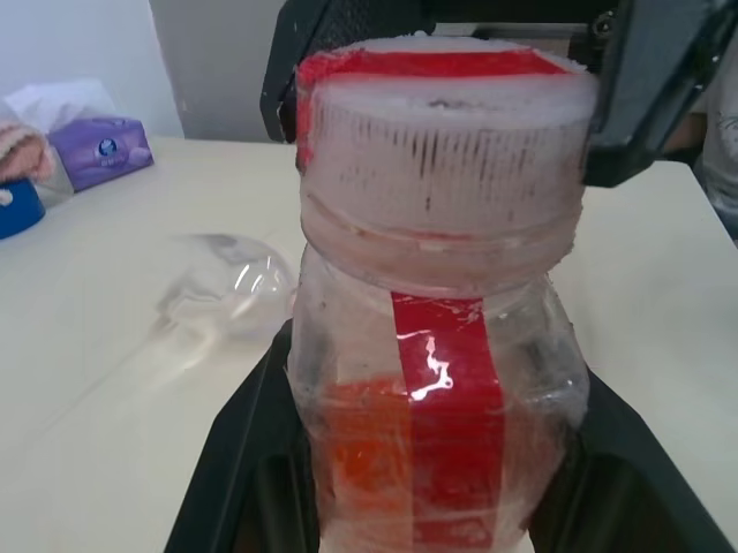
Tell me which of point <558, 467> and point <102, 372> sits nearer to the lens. It looks like point <558, 467> is nearer.
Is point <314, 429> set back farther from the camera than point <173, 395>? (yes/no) No.
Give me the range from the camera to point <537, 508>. Estimated at 66 millimetres.
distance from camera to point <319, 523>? Around 68 millimetres.
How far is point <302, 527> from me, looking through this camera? I'd say 64 millimetres.
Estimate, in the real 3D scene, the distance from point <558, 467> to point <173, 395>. About 248 millimetres apart.
